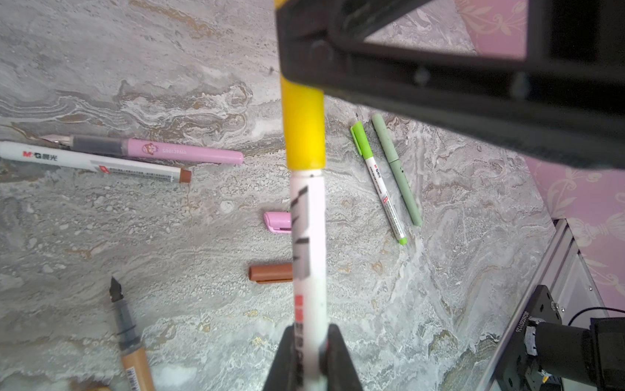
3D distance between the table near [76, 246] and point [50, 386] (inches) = 2.9
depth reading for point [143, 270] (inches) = 6.8
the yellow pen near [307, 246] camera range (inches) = 2.9
